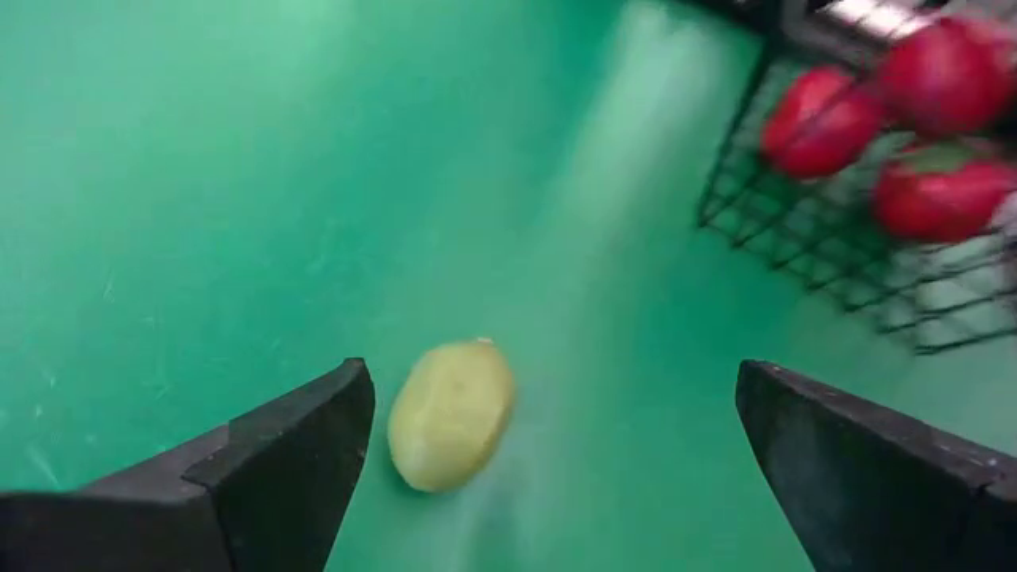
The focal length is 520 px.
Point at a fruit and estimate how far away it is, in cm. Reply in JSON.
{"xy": [452, 413], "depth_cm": 17.7}
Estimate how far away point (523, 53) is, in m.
0.357
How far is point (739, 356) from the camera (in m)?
0.276
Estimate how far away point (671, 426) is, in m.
0.245
